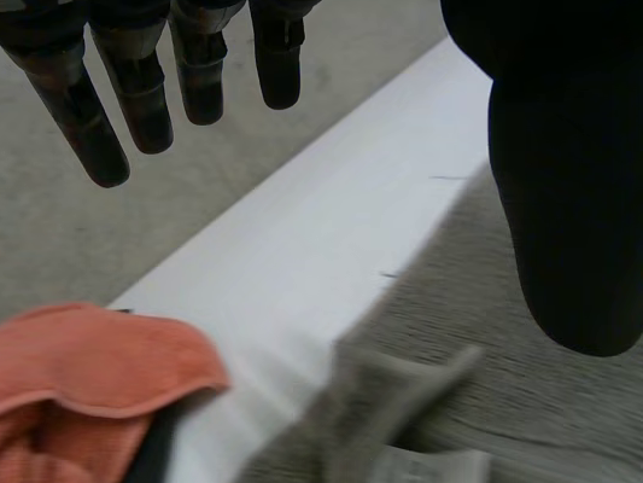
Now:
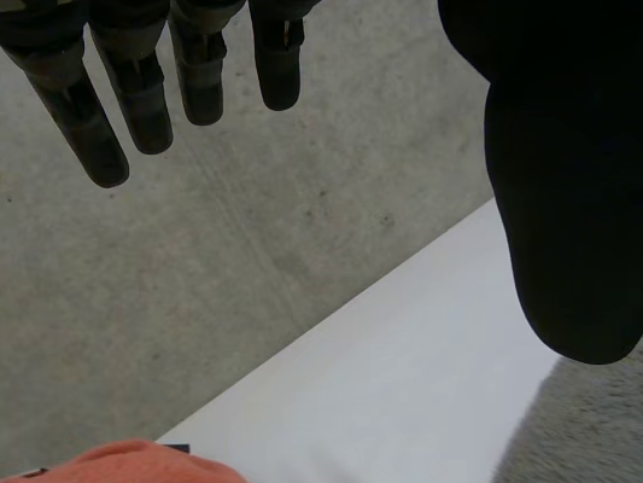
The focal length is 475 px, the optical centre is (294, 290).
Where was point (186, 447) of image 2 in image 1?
[127, 311]
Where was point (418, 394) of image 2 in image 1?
[368, 232]
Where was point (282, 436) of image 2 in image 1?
[230, 290]
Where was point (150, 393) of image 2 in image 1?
[81, 268]
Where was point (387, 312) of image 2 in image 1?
[329, 167]
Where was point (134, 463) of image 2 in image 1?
[75, 319]
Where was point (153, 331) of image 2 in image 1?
[77, 201]
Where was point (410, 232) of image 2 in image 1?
[348, 88]
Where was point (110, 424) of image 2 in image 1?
[41, 304]
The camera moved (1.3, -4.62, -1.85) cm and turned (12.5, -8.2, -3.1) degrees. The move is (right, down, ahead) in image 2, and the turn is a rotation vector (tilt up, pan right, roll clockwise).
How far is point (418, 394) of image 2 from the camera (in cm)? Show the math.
In image 1: (368, 232)
Lens distortion: small
Without the rotation = (368, 232) rotated by (-12.5, 8.2, 3.1) degrees = (440, 342)
Disparity in y = 342 - 394 = -52 px
Pixels from centre = 342 - 290 = 52 px
Depth = (focal length × move down - pixels from centre × move ahead) / disparity = (475 × (-4.62) - 52 × (-1.85)) / (-52) = (-2194.5 - (-96.2)) / (-52) = -2098.3 / (-52) = 40.4 cm
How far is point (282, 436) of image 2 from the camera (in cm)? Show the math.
In image 1: (230, 290)
Lens distortion: small
Without the rotation = (230, 290) rotated by (-12.5, 8.2, 3.1) degrees = (295, 393)
Disparity in y = 393 - 436 = -43 px
Pixels from centre = 393 - 290 = 103 px
Depth = (focal length × move down - pixels from centre × move ahead) / disparity = (475 × (-4.62) - 103 × (-1.85)) / (-43) = (-2194.5 - (-190.55)) / (-43) = -2003.95 / (-43) = 46.6 cm
